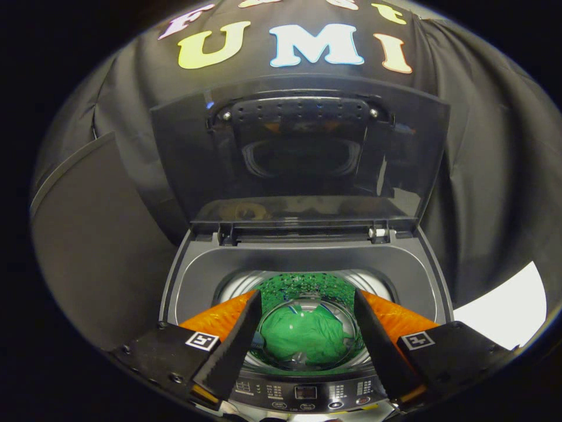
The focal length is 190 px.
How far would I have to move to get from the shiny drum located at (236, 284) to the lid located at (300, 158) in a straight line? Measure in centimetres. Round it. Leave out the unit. 24
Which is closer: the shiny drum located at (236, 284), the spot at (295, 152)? spot at (295, 152)
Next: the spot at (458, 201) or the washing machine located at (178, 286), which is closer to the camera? washing machine located at (178, 286)
